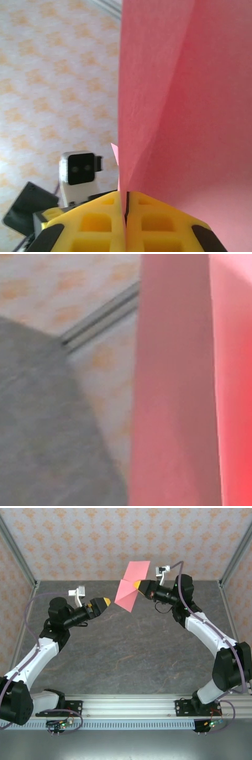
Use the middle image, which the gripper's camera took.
- Going by depth from the camera, is the paper plane near (225, 386) the nearer one relative to the spot at (90, 400)? Yes or no?
- Yes.
- What is the depth value of the spot at (41, 343) in cm? No need to be exact. Say it as you would aloud.
- Eighty-one centimetres.
- Compute the norm of the vector from the spot at (58, 365) to the paper plane near (225, 386). Give it in cm. No need to be exact. Say it as you would aloud.
- Seventy centimetres.
- Is it the spot at (35, 285) or the spot at (165, 433) that's farther from the camera?
- The spot at (35, 285).
- Estimate the distance between the camera and the spot at (43, 338). Give it in cm. No need to be exact. Say it as you would aloud.
- Eighty-three centimetres.
- camera to the spot at (125, 340) distance pls
Give it in cm. No need to be exact. Say it as you would aloud.
- Ninety-one centimetres.
- From this vantage point, how far off is the spot at (58, 365) in cm? No need to be exact. Say it as you would aloud.
- Eighty-two centimetres.
